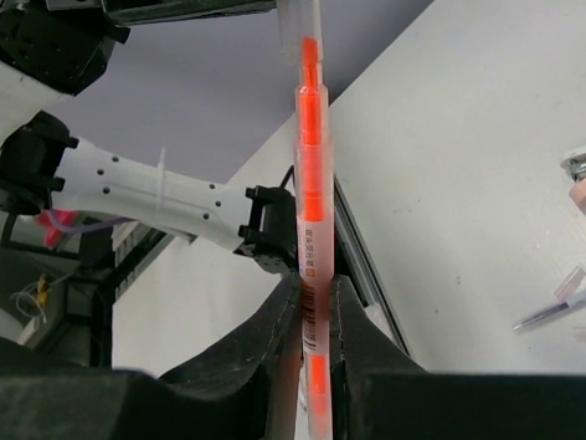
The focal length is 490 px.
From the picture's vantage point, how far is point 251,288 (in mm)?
747

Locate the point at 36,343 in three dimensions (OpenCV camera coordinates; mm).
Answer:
(-1242, 602, 2465)

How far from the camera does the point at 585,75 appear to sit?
0.474 m

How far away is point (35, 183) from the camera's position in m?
0.465

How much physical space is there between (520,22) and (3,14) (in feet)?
1.742

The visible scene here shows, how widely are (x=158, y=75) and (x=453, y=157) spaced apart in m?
0.445

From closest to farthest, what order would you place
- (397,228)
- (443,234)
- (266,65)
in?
(443,234) < (397,228) < (266,65)

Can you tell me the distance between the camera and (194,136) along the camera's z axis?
2.705 feet

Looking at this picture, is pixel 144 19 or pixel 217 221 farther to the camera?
pixel 217 221

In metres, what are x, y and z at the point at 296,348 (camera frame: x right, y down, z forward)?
(0.001, 0.031, 0.119)

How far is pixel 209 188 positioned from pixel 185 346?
0.389 m

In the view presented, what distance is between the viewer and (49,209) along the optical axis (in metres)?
0.485

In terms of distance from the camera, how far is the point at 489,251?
1.590ft

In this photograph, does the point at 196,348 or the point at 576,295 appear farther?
the point at 196,348

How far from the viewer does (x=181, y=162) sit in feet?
2.807

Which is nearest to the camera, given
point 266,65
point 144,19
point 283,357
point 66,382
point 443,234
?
point 66,382

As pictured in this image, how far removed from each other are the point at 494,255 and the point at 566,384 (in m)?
0.484

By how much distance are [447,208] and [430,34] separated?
0.914ft

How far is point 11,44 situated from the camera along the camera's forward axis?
283mm

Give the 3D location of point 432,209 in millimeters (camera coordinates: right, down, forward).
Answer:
(163, -12, 558)

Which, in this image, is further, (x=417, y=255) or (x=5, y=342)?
(x=5, y=342)

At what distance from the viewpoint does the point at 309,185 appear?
0.404 ft

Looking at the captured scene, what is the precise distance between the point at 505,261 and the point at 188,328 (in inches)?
21.73
